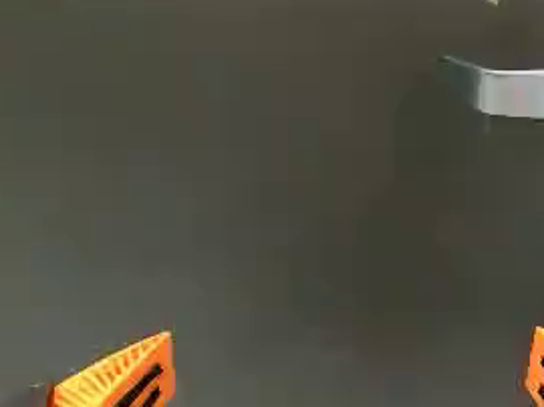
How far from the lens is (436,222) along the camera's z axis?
354 mm

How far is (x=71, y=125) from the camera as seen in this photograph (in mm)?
392

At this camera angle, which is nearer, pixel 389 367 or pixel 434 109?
pixel 434 109

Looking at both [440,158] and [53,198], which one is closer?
[440,158]

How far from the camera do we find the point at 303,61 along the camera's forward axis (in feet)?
1.065

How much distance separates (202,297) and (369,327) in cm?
15.4

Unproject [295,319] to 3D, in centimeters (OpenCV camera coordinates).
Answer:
(2.2, 10.6, 43.3)

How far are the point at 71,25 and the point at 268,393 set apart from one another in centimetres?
36.8

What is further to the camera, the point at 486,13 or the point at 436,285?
the point at 436,285

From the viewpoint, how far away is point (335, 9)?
30.5cm

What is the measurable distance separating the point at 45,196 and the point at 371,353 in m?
0.315

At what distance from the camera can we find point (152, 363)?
0.175m

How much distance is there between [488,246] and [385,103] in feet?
0.455

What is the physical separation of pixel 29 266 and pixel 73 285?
4.3 cm

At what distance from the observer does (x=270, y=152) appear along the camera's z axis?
1.183 ft

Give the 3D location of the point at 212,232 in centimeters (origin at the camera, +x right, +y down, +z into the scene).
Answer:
(-4.8, 2.5, 40.9)

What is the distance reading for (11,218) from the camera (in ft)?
1.491

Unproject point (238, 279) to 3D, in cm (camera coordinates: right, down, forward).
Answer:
(-2.8, 6.7, 42.6)

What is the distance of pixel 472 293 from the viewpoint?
14.80 inches

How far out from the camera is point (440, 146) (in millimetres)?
326

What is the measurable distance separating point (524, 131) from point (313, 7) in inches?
6.33
